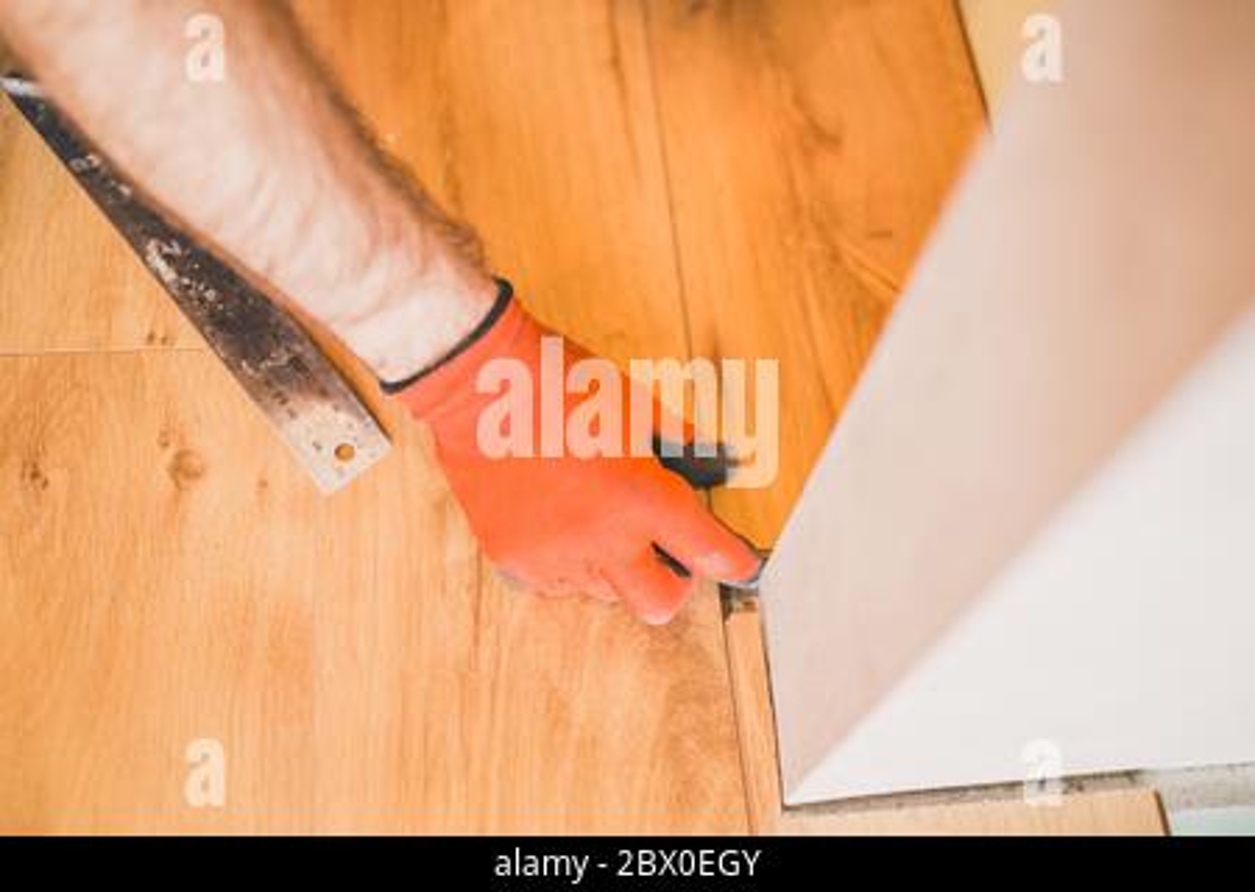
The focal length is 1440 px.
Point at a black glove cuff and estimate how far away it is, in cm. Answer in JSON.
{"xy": [461, 344], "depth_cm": 65.9}
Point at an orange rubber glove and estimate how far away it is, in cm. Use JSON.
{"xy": [570, 491], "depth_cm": 65.9}
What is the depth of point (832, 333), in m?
0.765
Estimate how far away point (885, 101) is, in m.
0.837
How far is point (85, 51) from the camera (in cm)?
56.8
